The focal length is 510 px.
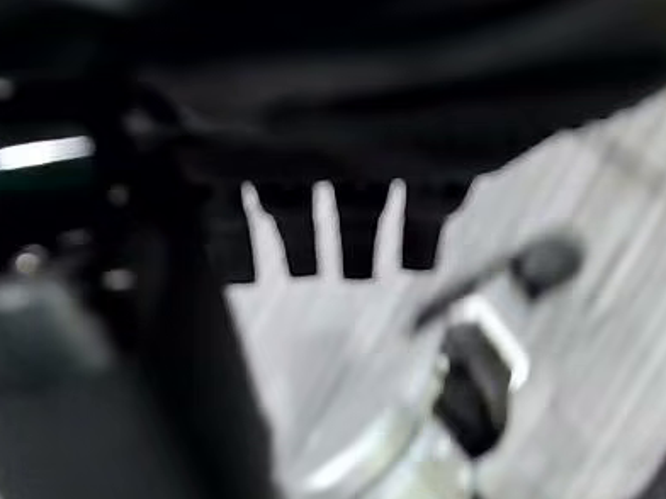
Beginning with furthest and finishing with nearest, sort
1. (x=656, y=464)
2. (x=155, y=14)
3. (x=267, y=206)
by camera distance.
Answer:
(x=656, y=464)
(x=267, y=206)
(x=155, y=14)

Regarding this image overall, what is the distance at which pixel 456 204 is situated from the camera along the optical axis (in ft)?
0.399

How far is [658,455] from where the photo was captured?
22.14 inches

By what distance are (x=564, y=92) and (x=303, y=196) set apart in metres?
0.067

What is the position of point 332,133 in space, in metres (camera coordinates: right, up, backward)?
(0.000, 0.014, -0.065)

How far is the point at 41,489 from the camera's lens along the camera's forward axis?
54 millimetres

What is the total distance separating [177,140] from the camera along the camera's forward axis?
6.6cm

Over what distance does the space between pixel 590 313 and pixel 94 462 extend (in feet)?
2.078

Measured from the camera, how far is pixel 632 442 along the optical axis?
57.1cm

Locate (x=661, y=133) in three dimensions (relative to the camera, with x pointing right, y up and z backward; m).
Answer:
(0.379, 0.133, -0.589)

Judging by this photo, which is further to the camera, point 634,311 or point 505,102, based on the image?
point 634,311

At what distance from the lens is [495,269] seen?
0.607 meters

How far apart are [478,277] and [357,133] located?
57.1 cm

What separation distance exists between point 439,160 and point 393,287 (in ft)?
1.825

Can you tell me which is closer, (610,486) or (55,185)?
(55,185)

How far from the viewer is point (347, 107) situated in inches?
2.40

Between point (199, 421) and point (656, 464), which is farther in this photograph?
point (656, 464)

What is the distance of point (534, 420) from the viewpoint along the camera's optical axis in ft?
1.934

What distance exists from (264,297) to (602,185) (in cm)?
43.2

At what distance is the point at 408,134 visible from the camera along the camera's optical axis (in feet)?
0.218

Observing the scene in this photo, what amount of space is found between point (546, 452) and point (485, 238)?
0.873 feet

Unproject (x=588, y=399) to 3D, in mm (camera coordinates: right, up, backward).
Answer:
(303, -178, -583)

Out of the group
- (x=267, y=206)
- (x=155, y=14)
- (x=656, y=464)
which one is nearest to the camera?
(x=155, y=14)
